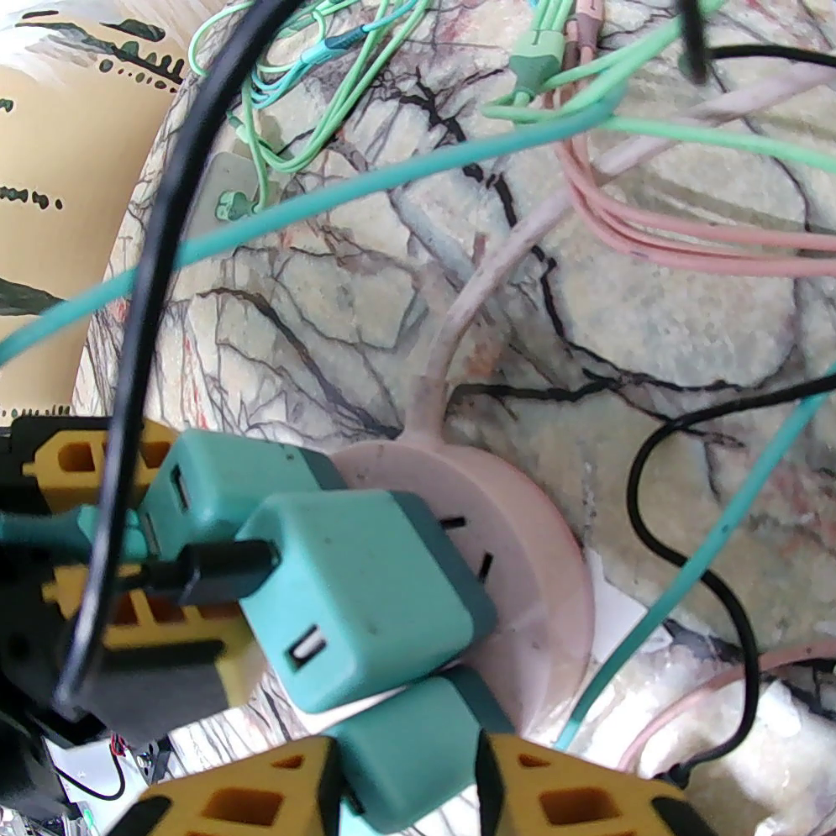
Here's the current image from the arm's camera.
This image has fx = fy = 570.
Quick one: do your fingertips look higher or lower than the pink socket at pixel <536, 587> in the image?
Lower

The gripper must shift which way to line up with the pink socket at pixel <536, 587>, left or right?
Right

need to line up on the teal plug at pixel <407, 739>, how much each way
0.4 cm left; 0.7 cm down

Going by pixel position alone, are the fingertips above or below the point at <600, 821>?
Above

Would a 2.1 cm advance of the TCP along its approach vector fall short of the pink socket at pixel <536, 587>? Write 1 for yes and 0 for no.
1

